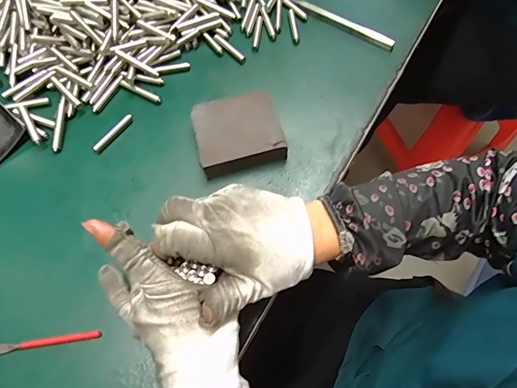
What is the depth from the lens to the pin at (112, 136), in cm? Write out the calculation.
Edges: (94, 151), (132, 116)
True size parallel to the image plane ≈ 5.1 cm
Apparent size = √((132 - 94)² + (151 - 116)²) = 52 px
Focal length ≈ 370 px
Distance = focal length · true size / apparent size = 370 · 5.1 / 52 = 36.3 cm
